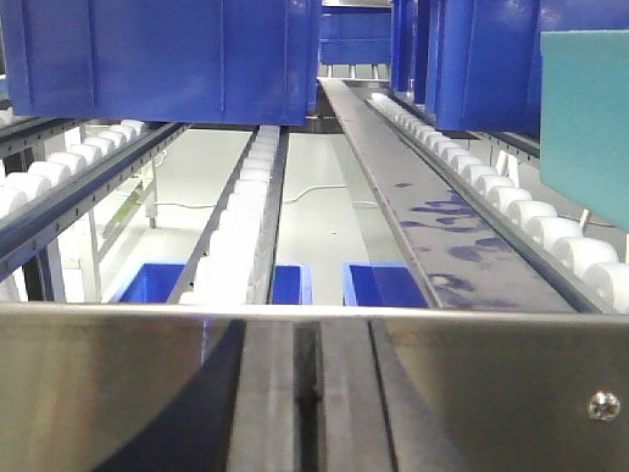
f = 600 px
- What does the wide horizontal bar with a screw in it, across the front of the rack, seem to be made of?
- Shiny metal, probably steel
- i need the depth for the surface at (369, 382)
In mm, please. A rough figure will do.
- ~94 mm
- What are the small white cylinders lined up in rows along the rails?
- They look like rollers that let bins slide along the rack.
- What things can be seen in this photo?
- There are blue bins, a teal object at the right edge, rows of white rollers, dark rails, a flat metal strip, a metal bar with a screw, and a pale floor with cables.
- the surface at (279, 312) further from lens than the surface at (462, 156)
(Y/N)
- N
- In this image, which is closer: the steel shelf beam at (66, 409) or the flat steel divider at (432, 227)?
- The steel shelf beam
